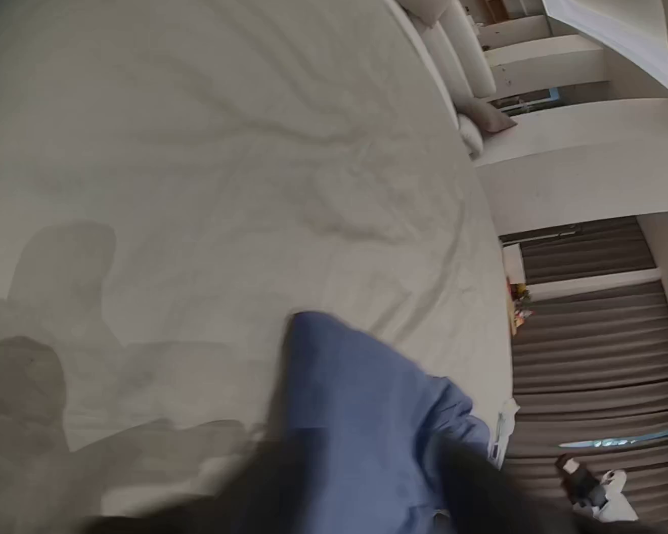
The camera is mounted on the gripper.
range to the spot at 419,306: 0.32 metres.
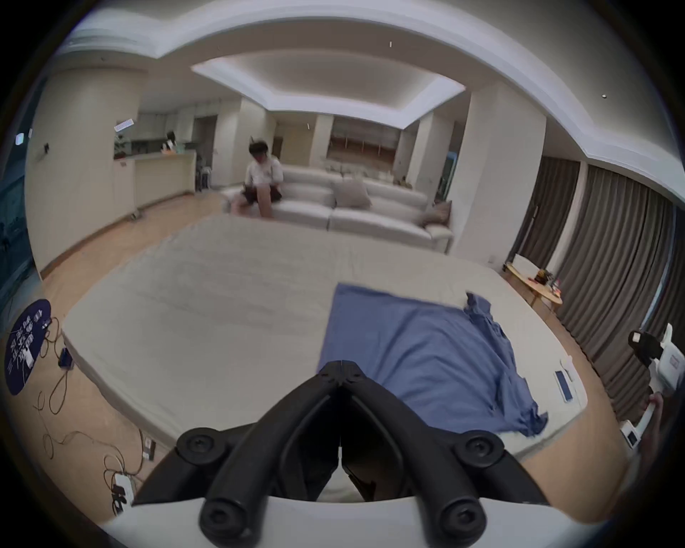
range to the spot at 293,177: 2.41 metres.
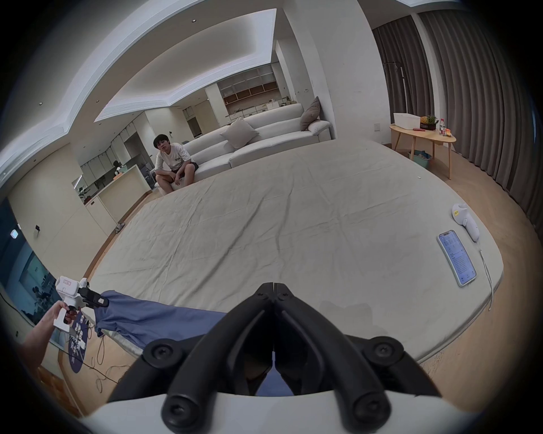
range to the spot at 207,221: 0.62 metres.
